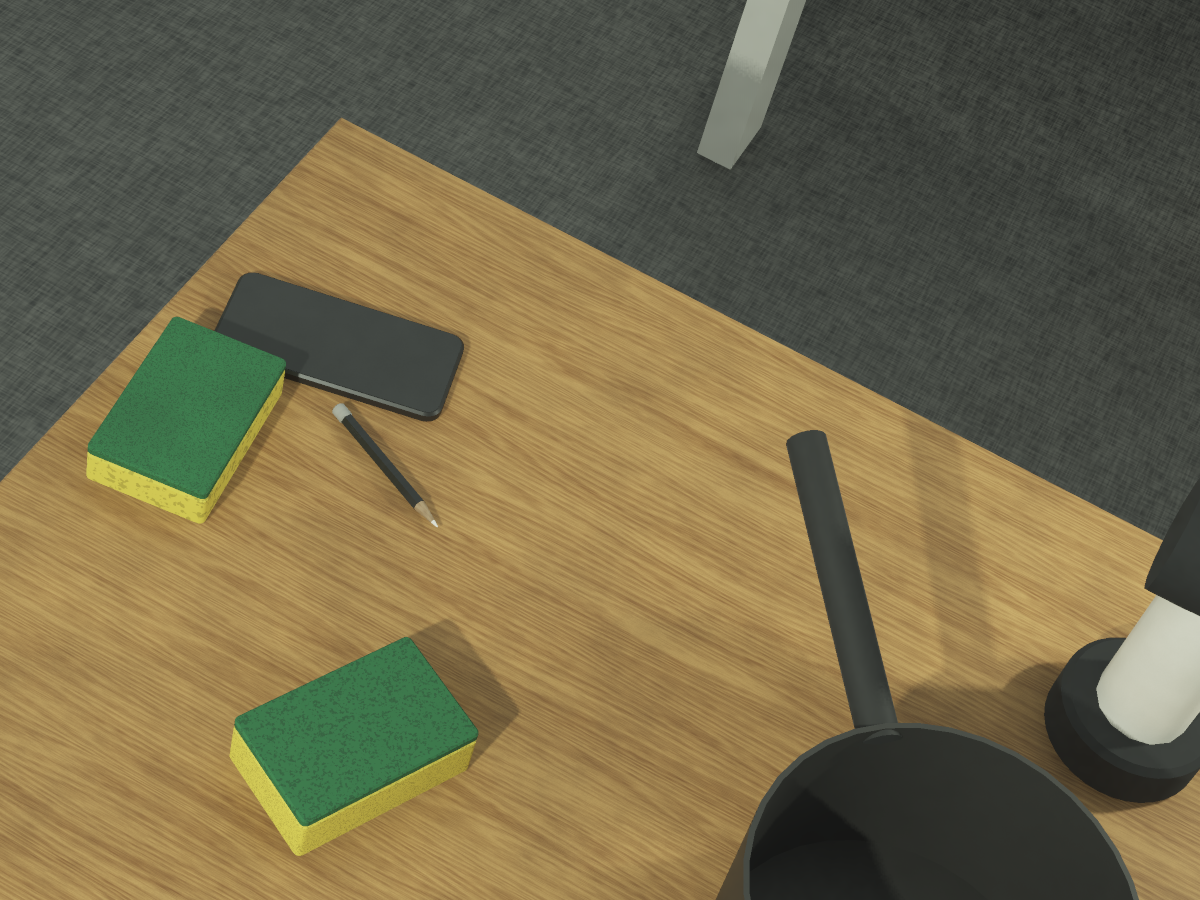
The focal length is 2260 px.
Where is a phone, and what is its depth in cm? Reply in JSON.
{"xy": [345, 346], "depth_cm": 135.0}
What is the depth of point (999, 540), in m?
1.37
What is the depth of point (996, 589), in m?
1.35
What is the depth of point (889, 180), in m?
2.79
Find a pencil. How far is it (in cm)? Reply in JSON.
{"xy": [382, 461], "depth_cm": 130.3}
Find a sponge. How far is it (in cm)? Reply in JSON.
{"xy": [352, 744], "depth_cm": 114.9}
